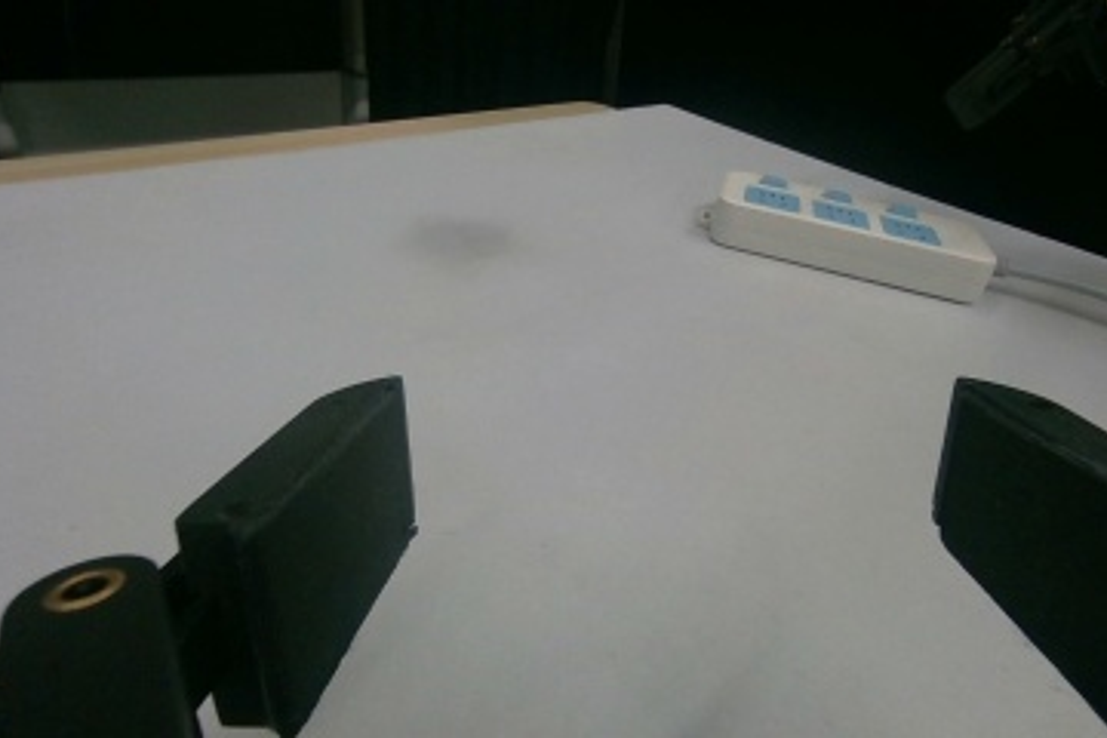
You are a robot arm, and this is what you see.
the power strip at x=856, y=232 real-world length - 16.1 cm
camera-to-power strip at x=856, y=232 distance - 38.2 cm
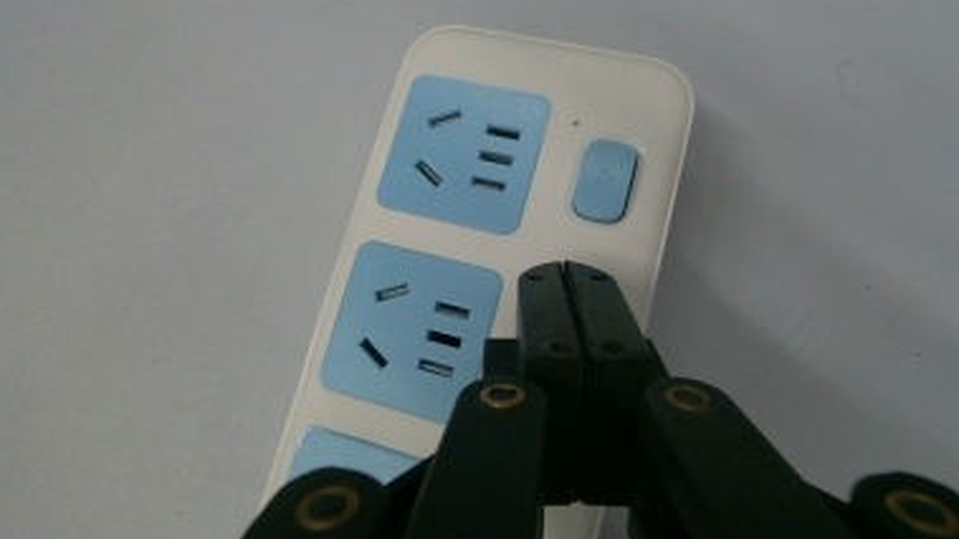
the blue switch at x=606, y=180 real-world length - 1.8 cm
camera-to-blue switch at x=606, y=180 distance - 11.8 cm
